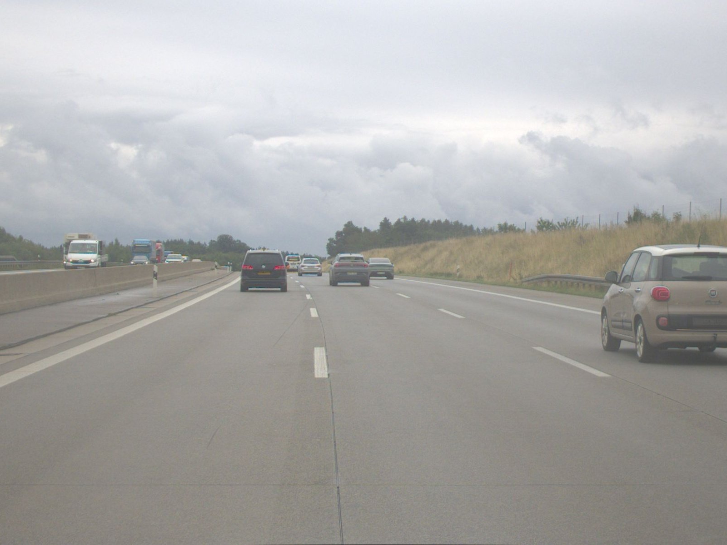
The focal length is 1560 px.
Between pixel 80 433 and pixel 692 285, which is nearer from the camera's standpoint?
pixel 80 433

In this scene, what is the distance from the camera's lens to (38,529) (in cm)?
865

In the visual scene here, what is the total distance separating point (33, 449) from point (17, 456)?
49 cm

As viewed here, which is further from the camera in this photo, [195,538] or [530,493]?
[530,493]

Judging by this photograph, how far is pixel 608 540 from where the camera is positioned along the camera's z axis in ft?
27.5

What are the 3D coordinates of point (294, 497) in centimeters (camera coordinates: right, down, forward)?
(-43, 141, 978)

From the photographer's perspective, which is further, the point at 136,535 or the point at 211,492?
the point at 211,492

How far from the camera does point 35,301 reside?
1495 inches

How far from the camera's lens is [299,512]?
9.21 meters

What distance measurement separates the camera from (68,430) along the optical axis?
43.6 feet

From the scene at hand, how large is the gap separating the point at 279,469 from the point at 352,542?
2.77m

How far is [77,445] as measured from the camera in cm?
1232

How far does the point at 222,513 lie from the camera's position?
9174 millimetres

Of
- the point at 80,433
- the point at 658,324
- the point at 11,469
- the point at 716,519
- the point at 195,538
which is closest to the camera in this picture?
the point at 195,538

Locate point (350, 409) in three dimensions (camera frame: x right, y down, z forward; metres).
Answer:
(-0.13, 1.34, 15.35)

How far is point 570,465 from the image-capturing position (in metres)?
11.3

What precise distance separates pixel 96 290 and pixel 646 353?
2898 cm

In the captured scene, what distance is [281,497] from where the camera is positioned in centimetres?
970

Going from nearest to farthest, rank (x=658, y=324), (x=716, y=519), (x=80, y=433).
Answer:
(x=716, y=519), (x=80, y=433), (x=658, y=324)

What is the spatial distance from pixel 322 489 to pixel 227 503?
0.77 metres

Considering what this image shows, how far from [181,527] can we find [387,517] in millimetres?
1204

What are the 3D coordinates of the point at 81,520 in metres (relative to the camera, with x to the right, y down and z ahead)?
(-1.61, 1.41, 8.94)

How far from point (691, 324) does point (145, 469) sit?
414 inches
